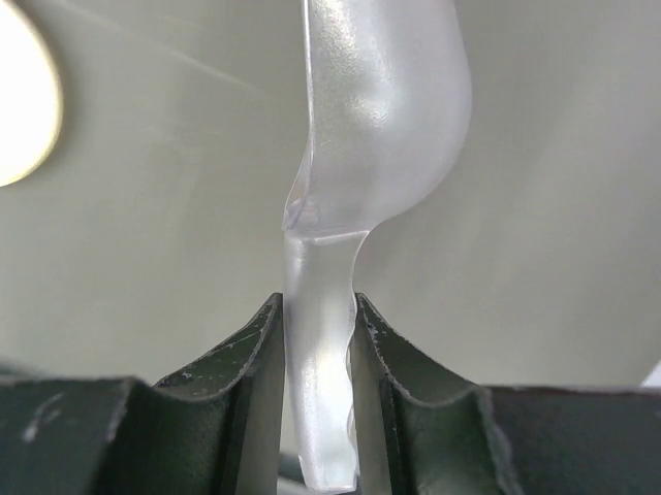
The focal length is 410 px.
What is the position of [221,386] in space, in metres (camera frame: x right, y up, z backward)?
(-0.020, -0.024, -0.072)

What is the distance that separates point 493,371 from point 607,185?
0.12 metres

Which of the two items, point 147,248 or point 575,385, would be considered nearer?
point 147,248

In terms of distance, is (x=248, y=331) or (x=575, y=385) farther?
(x=575, y=385)

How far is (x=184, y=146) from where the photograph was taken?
18.5 cm

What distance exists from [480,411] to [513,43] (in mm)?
187

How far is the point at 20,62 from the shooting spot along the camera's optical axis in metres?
0.17

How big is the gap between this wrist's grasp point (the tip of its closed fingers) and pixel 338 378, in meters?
0.05

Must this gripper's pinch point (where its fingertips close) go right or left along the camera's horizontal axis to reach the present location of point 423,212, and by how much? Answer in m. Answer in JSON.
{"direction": "right", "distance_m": 0.049}

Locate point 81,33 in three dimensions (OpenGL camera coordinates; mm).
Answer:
(-105, 92, -168)

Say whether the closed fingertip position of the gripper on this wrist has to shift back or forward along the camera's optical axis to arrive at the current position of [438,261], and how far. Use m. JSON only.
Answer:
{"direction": "forward", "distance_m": 0.057}

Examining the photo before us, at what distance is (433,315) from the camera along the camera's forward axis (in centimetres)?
21.6

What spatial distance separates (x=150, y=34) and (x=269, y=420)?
6.43 inches

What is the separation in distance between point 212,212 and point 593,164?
0.605 ft

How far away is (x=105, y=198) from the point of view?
0.19 metres

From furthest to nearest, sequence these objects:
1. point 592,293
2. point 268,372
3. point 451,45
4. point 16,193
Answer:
1. point 592,293
2. point 16,193
3. point 451,45
4. point 268,372

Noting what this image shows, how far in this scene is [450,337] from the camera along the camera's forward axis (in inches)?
8.69

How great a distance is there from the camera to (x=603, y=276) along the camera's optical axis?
211mm

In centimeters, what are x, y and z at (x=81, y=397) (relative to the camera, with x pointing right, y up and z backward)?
(-2.1, -1.2, -3.4)

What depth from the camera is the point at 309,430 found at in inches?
7.26

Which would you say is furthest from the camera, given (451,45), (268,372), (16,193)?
(16,193)

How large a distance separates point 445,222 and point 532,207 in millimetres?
43

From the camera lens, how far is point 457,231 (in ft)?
0.66

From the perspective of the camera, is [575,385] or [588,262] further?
[575,385]

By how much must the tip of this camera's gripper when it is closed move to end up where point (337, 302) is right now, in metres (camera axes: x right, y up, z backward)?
(0.006, -0.001, -0.015)

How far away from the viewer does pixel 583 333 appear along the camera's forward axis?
0.729 ft

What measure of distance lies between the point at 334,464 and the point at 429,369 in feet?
0.43
